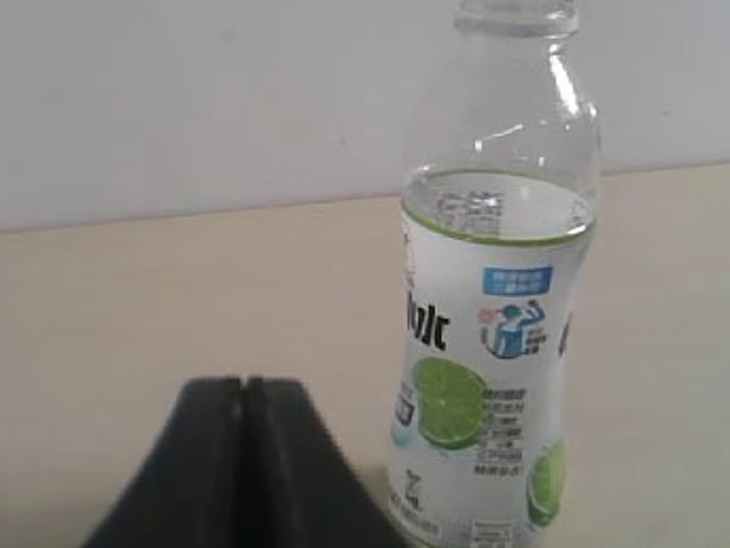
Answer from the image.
- If you measured straight from pixel x=215, y=37 to pixel x=503, y=357 with a ruler, what would you get, in mm?
- I'd say 343 millimeters.
- If you measured straight from pixel x=484, y=262 to pixel x=616, y=37 with a ruler, what would you get, in mm?
- I'd say 428 millimeters.
- If you measured straight from pixel x=665, y=302 to pixel x=253, y=20 with a ruler, what would you get, in mm?
- I'd say 297 millimeters.
